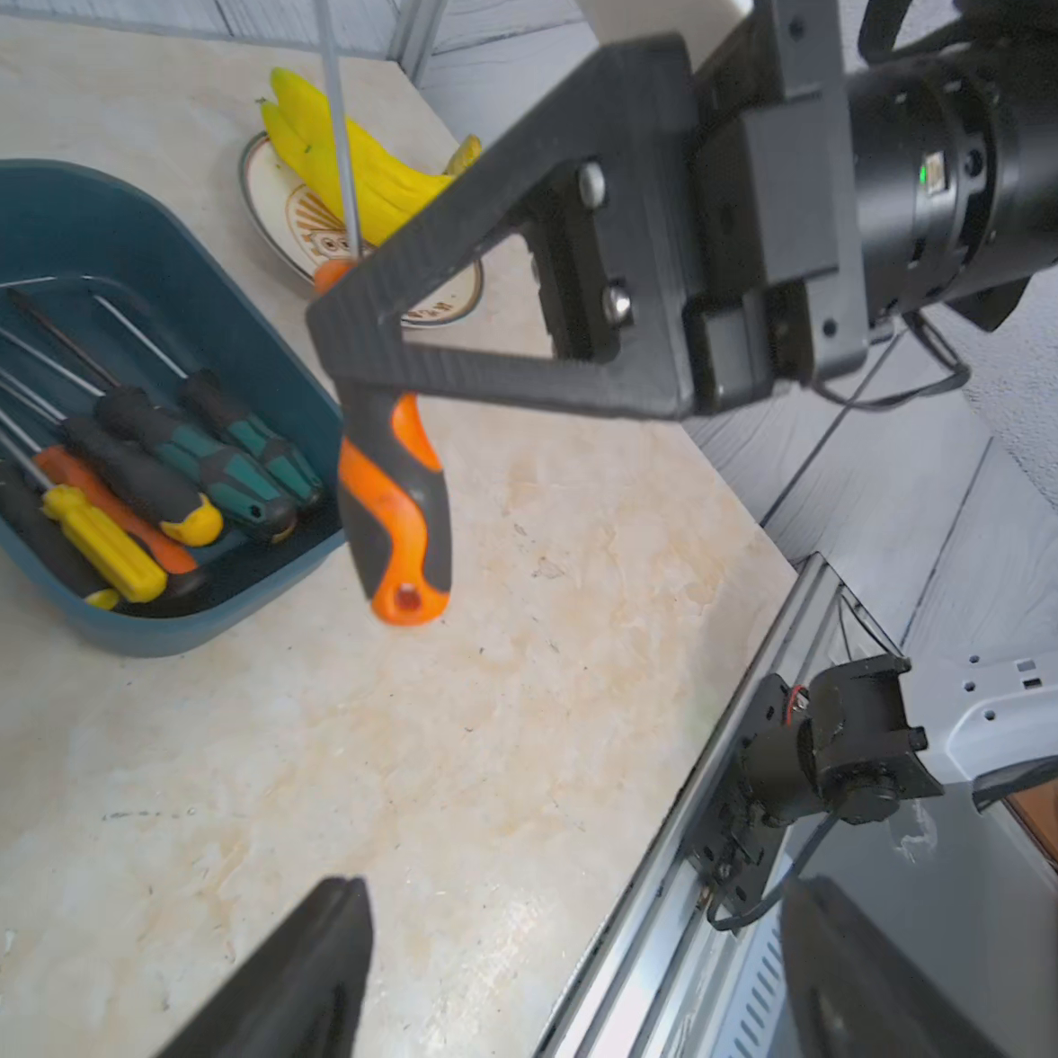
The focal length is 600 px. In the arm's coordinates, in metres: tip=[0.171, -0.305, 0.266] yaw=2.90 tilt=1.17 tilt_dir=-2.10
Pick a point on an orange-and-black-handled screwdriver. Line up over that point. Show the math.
Orange-and-black-handled screwdriver: pixel (390, 467)
Going straight down, the gripper lands at: (243, 966)
Error right in the image ≈ -0.035 m, ignoring height (the point only appears right of the landing spot because of the viewpoint)
Error up in the image ≈ 0.075 m
Image right, in the arm's axes = (cos(yaw), sin(yaw)) = (cos(2.90), sin(2.90)) = (-0.971, 0.239)
Image up, in the arm's axes = (-sin(yaw), cos(yaw)) = (-0.239, -0.971)
Move = error right · image right + error up · image up = -0.035 · (-0.971, 0.239) + 0.075 · (-0.239, -0.971) = (0.016, -0.081) m
New position = tip + move = (0.171, -0.305) + (0.016, -0.081) = (0.187, -0.386) m
Length of the move = √(0.016² + (-0.081)²) = 0.083 m
Lined up before the move (within 0.02 m)? 0.083 ≥ 0.02, so no
